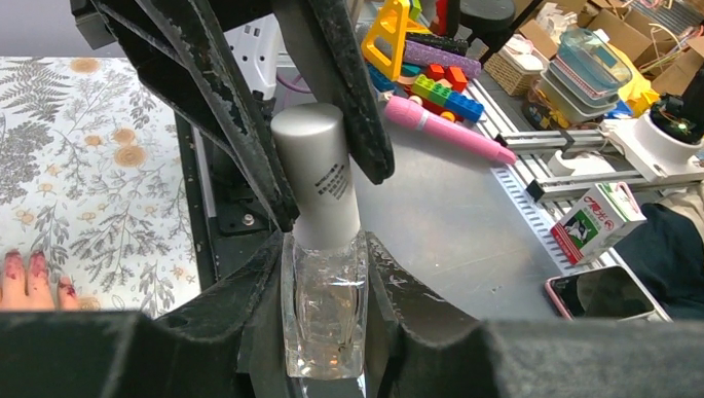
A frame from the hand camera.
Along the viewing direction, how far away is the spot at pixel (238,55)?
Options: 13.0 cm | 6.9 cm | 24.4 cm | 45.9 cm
45.9 cm
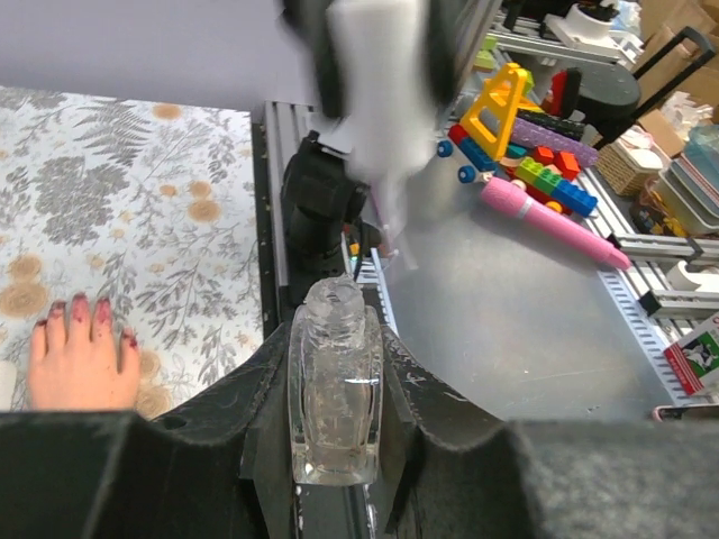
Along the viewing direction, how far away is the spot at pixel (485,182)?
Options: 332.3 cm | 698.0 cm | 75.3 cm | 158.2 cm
75.3 cm
